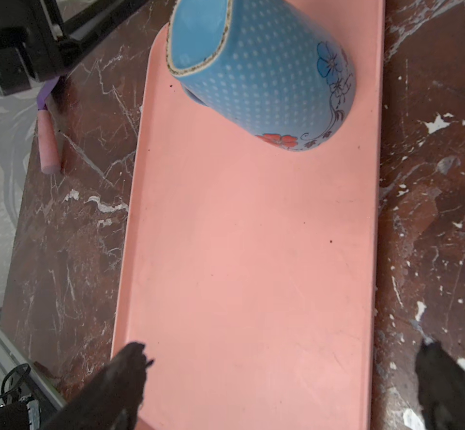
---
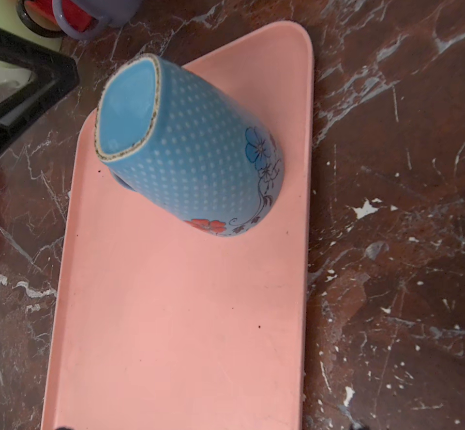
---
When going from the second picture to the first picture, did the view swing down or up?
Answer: Down
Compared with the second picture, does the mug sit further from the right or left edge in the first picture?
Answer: Left
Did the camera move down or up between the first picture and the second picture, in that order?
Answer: Up
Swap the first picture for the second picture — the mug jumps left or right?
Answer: Left
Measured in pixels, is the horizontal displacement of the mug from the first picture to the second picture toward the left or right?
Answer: Left
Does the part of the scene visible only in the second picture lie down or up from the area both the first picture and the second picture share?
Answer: Up
